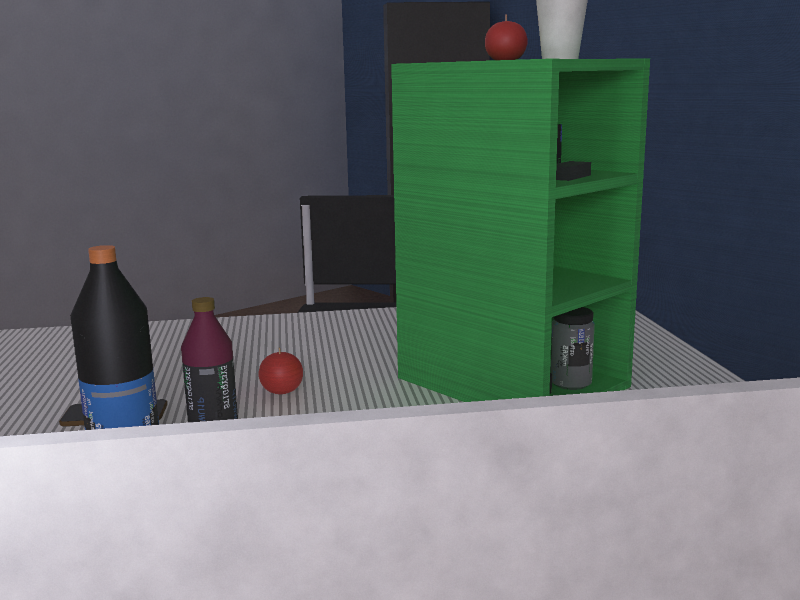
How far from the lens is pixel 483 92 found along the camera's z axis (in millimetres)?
1157

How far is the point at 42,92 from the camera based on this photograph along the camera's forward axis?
12.278 feet

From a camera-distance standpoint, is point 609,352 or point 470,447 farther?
point 609,352

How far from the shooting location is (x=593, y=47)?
11.454 ft

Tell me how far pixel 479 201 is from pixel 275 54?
3.579 metres

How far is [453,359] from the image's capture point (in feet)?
4.284

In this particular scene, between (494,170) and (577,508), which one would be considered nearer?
(577,508)

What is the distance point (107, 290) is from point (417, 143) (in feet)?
1.745

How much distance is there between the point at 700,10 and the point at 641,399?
290.4 cm

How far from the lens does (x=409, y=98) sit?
126.5 cm

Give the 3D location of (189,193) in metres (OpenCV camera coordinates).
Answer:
(-1.098, -0.556, 4.306)

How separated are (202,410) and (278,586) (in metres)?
0.549

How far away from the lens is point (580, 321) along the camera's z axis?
127.3 cm

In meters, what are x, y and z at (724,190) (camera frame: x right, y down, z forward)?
(1.245, -0.420, 3.167)

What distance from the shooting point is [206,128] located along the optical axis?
430.0 centimetres

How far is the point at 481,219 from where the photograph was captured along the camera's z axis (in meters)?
1.205

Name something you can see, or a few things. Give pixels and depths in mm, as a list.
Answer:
- bottle (113, 348): 966 mm

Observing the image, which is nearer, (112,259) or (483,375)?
(112,259)
